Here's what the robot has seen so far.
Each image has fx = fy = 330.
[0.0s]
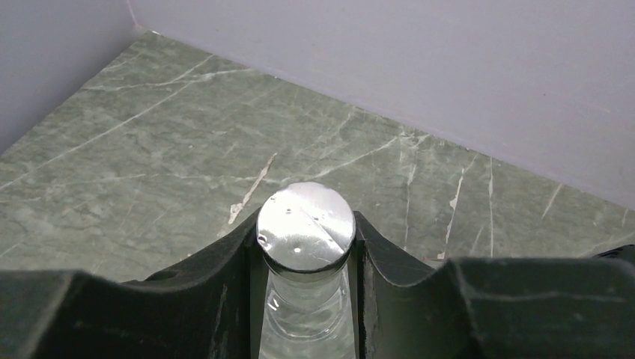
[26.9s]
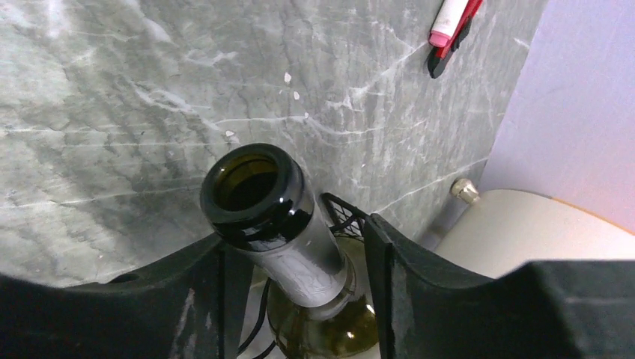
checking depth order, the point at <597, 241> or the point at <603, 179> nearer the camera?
Looks like the point at <597, 241>.
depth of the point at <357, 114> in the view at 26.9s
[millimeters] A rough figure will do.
It's about 191 millimeters away.
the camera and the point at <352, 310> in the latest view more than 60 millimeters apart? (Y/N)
Y.
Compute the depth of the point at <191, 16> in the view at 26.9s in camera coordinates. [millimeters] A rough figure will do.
About 103 millimeters from the camera.
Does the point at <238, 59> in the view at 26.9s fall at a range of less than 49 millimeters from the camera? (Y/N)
N.
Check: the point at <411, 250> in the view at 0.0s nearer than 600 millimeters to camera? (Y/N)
Y.
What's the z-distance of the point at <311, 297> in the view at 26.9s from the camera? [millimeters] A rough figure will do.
The camera is 119 millimeters from the point at <311, 297> in the view at 26.9s.
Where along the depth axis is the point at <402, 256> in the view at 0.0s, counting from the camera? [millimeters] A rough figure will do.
90 millimeters, roughly.
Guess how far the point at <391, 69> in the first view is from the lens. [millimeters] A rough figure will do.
It's 393 millimeters away.
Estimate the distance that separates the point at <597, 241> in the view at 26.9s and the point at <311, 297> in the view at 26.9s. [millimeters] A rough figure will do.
About 294 millimeters apart.
